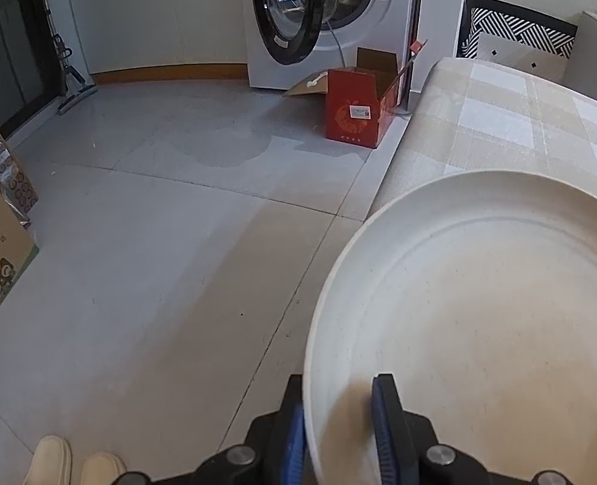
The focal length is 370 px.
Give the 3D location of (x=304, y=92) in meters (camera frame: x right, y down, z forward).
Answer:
(0.009, -0.468, 1.070)

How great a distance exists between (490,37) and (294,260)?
138.5 centimetres

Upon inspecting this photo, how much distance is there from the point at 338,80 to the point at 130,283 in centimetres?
75.1

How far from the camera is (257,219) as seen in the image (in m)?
0.897

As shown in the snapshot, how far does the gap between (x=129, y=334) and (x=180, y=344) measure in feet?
0.421

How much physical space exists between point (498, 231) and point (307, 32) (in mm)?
901

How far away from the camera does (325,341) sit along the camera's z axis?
11.7 cm

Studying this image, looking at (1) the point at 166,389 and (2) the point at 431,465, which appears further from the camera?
(1) the point at 166,389

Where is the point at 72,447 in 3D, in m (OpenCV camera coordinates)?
(-0.461, 0.375, 0.533)

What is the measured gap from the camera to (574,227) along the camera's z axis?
15.1 cm

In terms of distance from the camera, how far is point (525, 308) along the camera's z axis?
140mm

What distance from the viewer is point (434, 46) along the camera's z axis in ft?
3.400

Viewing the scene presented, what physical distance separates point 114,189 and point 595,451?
4.003 ft

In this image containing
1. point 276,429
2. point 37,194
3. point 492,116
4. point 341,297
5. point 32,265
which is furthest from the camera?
point 37,194

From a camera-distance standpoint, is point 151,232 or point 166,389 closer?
point 166,389

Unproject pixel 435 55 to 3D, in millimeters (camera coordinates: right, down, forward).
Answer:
(434, -647, 1059)

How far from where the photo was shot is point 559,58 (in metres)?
1.186

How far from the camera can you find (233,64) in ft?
4.865

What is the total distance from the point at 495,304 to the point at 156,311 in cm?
72.1

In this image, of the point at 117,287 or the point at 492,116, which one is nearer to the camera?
the point at 492,116

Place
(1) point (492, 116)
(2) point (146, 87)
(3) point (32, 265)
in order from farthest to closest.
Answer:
(2) point (146, 87), (3) point (32, 265), (1) point (492, 116)

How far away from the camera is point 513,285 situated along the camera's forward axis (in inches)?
5.78

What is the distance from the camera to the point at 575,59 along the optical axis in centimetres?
107.5
